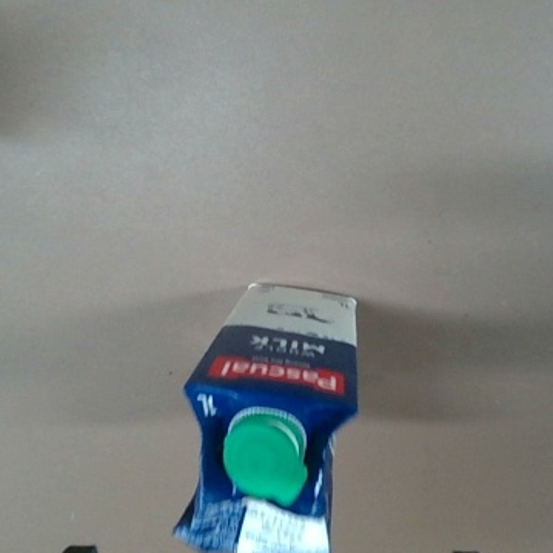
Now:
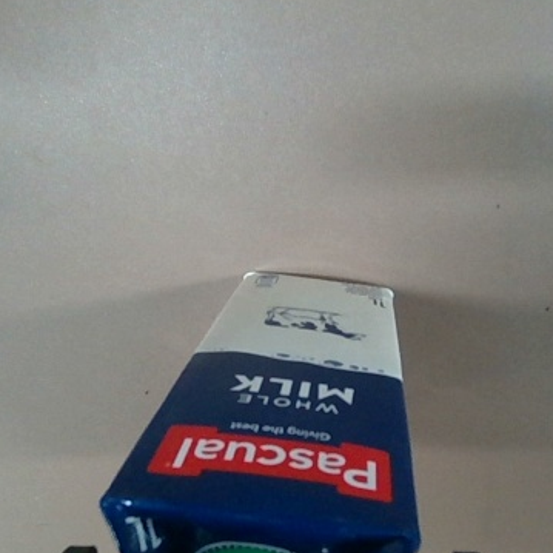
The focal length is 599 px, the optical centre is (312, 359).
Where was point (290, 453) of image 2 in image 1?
[287, 371]
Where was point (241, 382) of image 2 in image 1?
[255, 340]
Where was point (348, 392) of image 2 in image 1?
[321, 347]
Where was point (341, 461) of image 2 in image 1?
[316, 376]
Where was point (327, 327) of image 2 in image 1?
[308, 315]
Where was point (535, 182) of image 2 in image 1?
[455, 226]
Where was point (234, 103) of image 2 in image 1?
[247, 165]
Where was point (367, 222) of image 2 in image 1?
[338, 250]
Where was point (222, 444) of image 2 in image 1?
[248, 365]
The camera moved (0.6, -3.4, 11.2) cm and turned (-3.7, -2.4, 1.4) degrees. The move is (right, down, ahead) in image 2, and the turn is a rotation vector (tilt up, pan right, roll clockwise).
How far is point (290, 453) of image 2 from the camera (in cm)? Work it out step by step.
Same point in image 1: (287, 371)
Lens distortion: small
Without the rotation = (287, 371) rotated by (3.7, 2.4, -1.4) degrees = (312, 333)
Shift in y = 333 − 453 = -120 px
Pixels from centre = 333 − 359 = -26 px
Depth = (focal length × move down − pixels from centre × move ahead) / shift = (599 × (-3.4) − (-26) × 11.2) / (-120) = (-2036.6 − (-291.2)) / (-120) = -1745.4 / (-120) = 14.5 cm
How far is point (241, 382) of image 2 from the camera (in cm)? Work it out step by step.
Same point in image 1: (255, 340)
Lens distortion: small
Without the rotation = (255, 340) rotated by (3.7, 2.4, -1.4) degrees = (279, 302)
Shift in y = 302 − 382 = -80 px
Pixels from centre = 302 − 359 = -57 px
Depth = (focal length × move down − pixels from centre × move ahead) / shift = (599 × (-3.4) − (-57) × 11.2) / (-80) = (-2036.6 − (-638.4)) / (-80) = -1398.2 / (-80) = 17.5 cm
